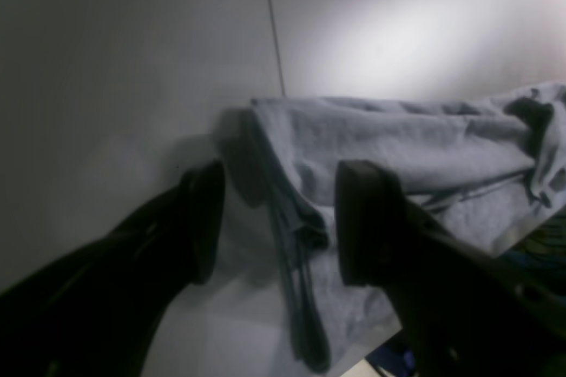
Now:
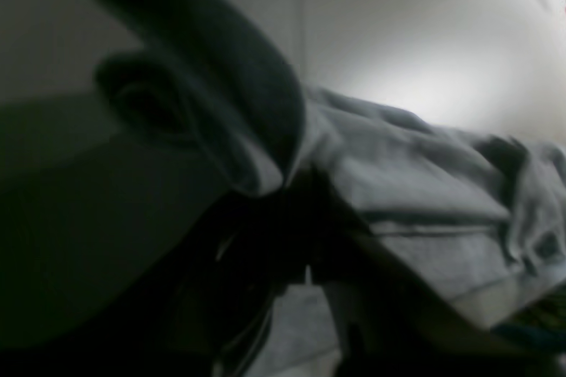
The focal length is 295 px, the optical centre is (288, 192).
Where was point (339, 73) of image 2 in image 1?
[317, 41]
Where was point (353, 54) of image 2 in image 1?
[331, 16]
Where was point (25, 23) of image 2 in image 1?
out of view
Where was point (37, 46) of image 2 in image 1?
out of view
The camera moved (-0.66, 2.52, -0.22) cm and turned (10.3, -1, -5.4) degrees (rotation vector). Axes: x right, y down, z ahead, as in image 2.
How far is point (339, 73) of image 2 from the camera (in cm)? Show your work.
Same point in image 1: (317, 41)
Lens distortion: small
Without the rotation = (317, 41) rotated by (-10.3, 1, 5.4) degrees = (331, 106)
Disparity in y = 106 - 73 = 33 px
Pixels from centre = 106 - 192 = -86 px
Depth = (focal length * move down - pixels from centre * move ahead) / disparity = (295 * 2.52 - (-86) * (-0.22)) / 33 = (743.4 - 18.92) / 33 = 724.48 / 33 = 22.0 cm
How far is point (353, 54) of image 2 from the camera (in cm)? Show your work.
Same point in image 1: (331, 16)
Lens distortion: small
Without the rotation = (331, 16) rotated by (-10.3, 1, 5.4) degrees = (345, 86)
Disparity in y = 86 - 54 = 32 px
Pixels from centre = 86 - 192 = -106 px
Depth = (focal length * move down - pixels from centre * move ahead) / disparity = (295 * 2.52 - (-106) * (-0.22)) / 32 = (743.4 - 23.32) / 32 = 720.08 / 32 = 22.5 cm
